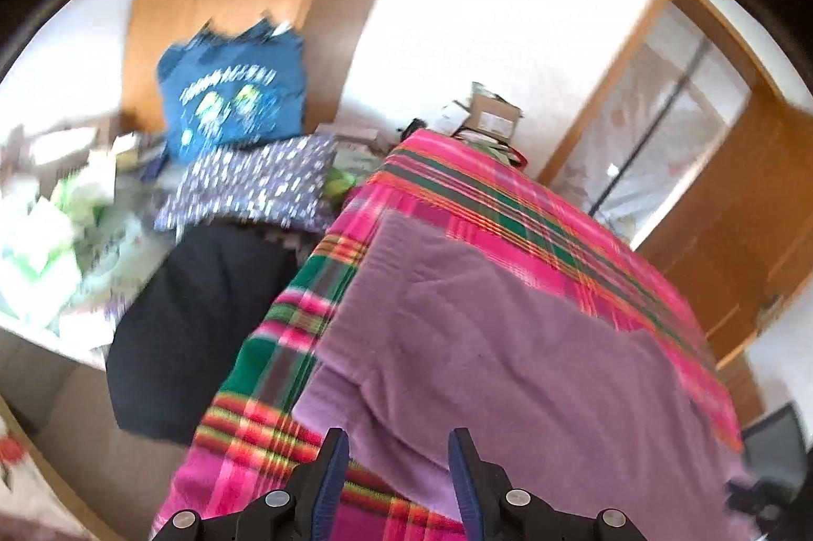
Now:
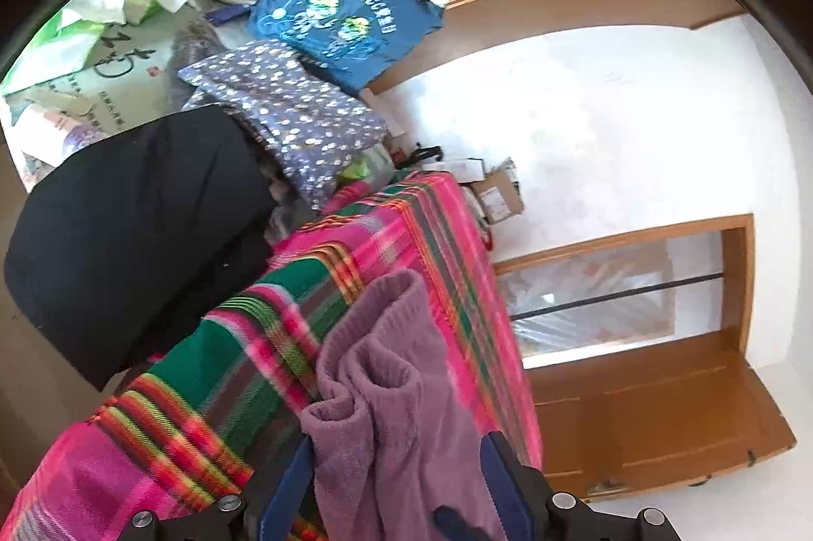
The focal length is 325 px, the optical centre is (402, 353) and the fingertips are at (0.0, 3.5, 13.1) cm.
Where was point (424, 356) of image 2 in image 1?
[444, 265]
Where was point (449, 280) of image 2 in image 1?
[468, 201]
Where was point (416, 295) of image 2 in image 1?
[389, 225]
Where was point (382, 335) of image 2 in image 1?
[372, 270]
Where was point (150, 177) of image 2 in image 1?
[183, 298]
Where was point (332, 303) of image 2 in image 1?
[344, 274]
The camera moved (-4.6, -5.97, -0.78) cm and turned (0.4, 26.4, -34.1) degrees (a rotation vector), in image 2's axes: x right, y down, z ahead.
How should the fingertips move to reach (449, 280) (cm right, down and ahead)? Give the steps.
Match in image 1: (468, 201)
Lens distortion: too large to triangulate
Depth ≈ 36.3 cm
Right of the camera ≈ 5.3 cm
Down from the camera ≈ -8.4 cm
Offset = (right, down, depth) − fingertips = (5.3, -8.4, 36.3) − (0.0, 3.5, 13.1) = (5.3, -11.9, 23.2) cm
Would the fingertips close on that exact spot? no
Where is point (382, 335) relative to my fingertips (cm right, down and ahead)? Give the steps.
Match in image 1: (372, 270)
Lens distortion: small
With the camera's turn undone = (372, 270) rotated by (-0.4, -26.4, 34.1) degrees = (275, 213)
Parallax in y = 213 − 335 = -122 px
Pixels from centre = 213 − 353 = -140 px
Depth = (focal length × move down − pixels from centre × move ahead) ÷ parallax = (325 × (-5.97) − (-140) × (-0.78)) ÷ (-122) = (-1940.25 − 109.2) ÷ (-122) = -2049.45 ÷ (-122) = 16.8 cm
Right of the camera = (x − centre x) × depth ÷ focal length = (382 − 402) × 16.8 ÷ 325 = -1.0 cm
Down from the camera = (y − centre y) × depth ÷ focal length = (335 − 353) × 16.8 ÷ 325 = -0.9 cm
Offset = (right, down, depth) − fingertips = (-1.0, -0.9, 16.8) − (0.0, 3.5, 13.1) = (-1.0, -4.4, 3.7) cm
Would the fingertips close on that exact spot? no
